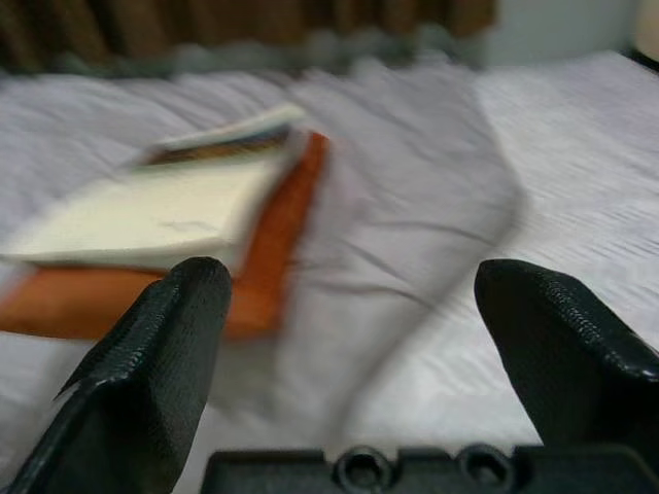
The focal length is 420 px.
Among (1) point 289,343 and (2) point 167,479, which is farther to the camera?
(1) point 289,343

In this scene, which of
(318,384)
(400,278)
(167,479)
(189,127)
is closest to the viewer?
(167,479)

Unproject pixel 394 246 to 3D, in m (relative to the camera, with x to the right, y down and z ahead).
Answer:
(0.068, 0.002, 0.442)

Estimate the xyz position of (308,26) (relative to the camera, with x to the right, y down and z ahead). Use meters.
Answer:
(-0.051, -0.498, 0.949)

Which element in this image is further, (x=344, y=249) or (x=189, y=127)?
(x=189, y=127)

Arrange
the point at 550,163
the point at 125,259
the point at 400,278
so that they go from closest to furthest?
the point at 125,259
the point at 400,278
the point at 550,163

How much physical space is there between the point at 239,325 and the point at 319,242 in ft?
0.65

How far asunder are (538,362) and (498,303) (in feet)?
0.06

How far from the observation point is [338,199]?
1.962 ft

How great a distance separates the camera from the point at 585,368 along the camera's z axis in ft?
0.21

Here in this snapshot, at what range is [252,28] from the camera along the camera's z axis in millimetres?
1021

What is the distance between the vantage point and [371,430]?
0.36 m

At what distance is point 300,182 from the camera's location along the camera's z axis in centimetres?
49.2

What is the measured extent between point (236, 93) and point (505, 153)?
0.64 m

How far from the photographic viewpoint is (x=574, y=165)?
0.65 meters

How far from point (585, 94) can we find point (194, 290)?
1.02 meters

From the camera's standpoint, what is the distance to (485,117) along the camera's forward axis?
79.9 centimetres

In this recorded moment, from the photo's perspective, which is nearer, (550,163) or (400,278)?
(400,278)

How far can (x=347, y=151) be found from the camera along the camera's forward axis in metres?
0.72

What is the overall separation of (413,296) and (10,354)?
0.41m

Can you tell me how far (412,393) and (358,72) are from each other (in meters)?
0.87

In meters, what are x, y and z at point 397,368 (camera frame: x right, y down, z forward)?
(0.062, 0.115, 0.386)

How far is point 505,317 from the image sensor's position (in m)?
0.09
